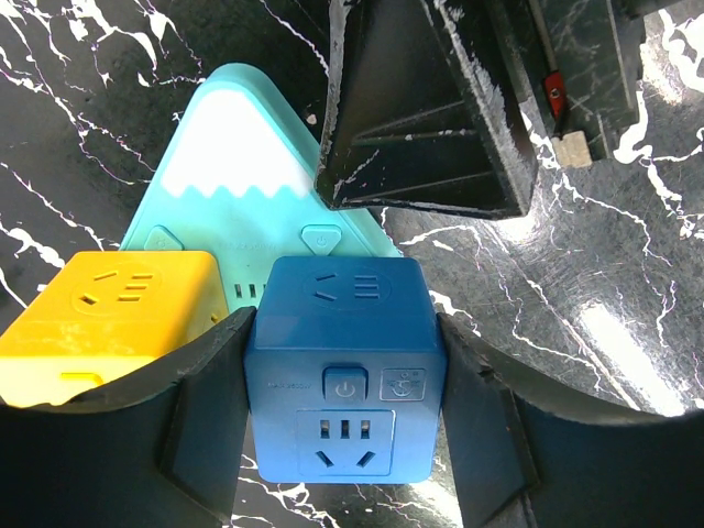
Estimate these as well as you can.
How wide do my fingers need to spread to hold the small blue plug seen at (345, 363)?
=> 57 mm
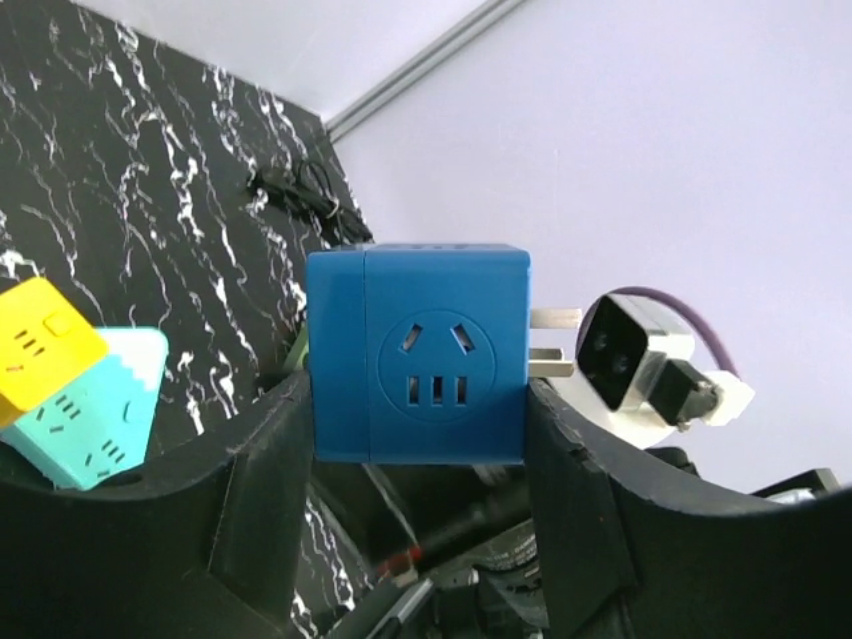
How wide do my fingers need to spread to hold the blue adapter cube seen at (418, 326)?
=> 55 mm
